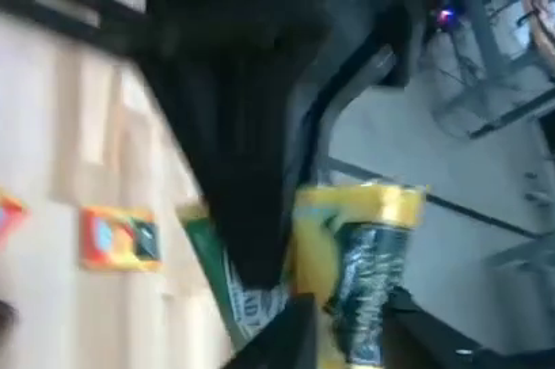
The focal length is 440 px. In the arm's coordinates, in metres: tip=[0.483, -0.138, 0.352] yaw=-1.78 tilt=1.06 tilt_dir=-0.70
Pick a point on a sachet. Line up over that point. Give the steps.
Sachet: at (356, 277)
Spot straight below the gripper: (338, 322)
Error right in the picture ≈ 0.001 m
Error up in the picture ≈ 0.010 m
Picture right, in the arm's axes = (cos(yaw), sin(yaw)) = (cos(-1.78), sin(-1.78)) = (-0.208, -0.978)
Picture up, in the arm's axes = (-sin(yaw), cos(yaw)) = (0.978, -0.208)
Move = error right × picture right + error up × picture up = 0.001 × (-0.208, -0.978) + 0.010 × (0.978, -0.208) = (0.010, -0.003) m
Goal = tip + move = (0.483, -0.138) + (0.010, -0.003) = (0.493, -0.141) m
Distance to move = √(0.010² + (-0.003)²) = 0.010 m
Lined up to begin with (within 0.02 m)? 0.010 < 0.02, so yes
